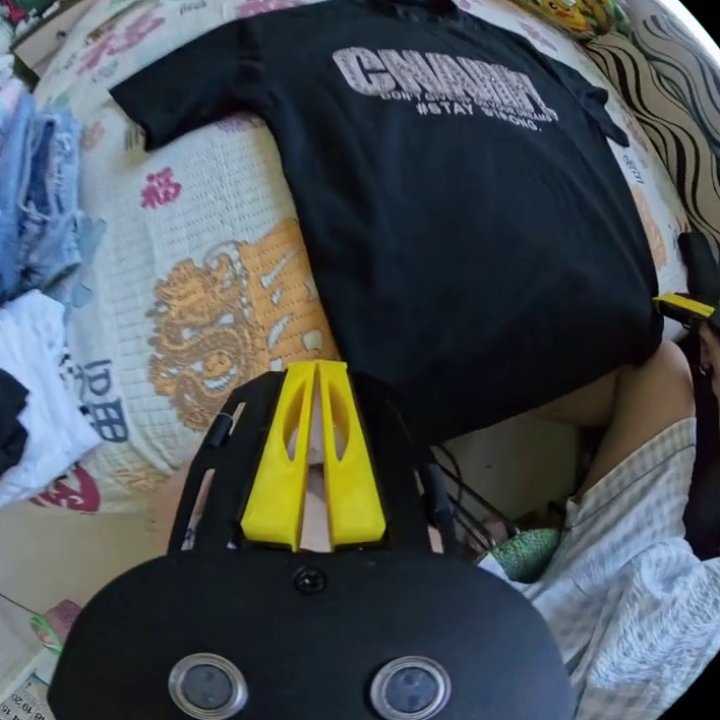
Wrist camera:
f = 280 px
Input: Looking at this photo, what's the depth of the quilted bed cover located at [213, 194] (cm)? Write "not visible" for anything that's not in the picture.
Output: 24.9 centimetres
